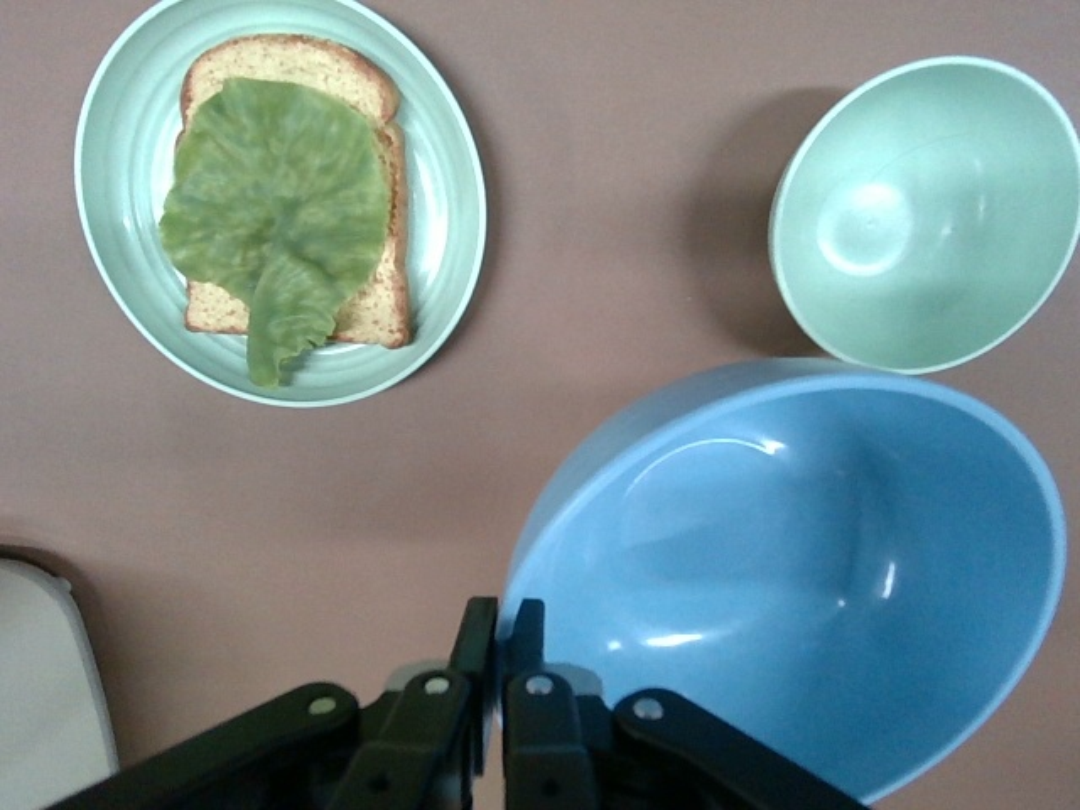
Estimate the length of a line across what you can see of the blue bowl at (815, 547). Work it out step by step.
Actual size ≈ 12.1 cm
Edges: (563, 462), (1037, 645)
Apparent size = √((1037 − 563)² + (645 − 462)²) = 508 px
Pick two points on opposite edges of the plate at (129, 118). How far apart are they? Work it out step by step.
Actual size ≈ 19.9 cm
Edges: (78, 203), (485, 203)
Apparent size = 485 − 78 = 407 px
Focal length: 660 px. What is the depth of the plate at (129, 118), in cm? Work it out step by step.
Distance from the camera = focal length × actual size / apparent size = 660 × 19.9 / 407 = 32.3 cm
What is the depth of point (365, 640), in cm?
41.9
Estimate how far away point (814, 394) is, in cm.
16.8
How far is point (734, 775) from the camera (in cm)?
9.3
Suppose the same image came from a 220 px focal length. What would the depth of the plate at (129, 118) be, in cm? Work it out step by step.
Distance from the camera = focal length × actual size / apparent size = 220 × 19.9 / 407 = 10.8 cm
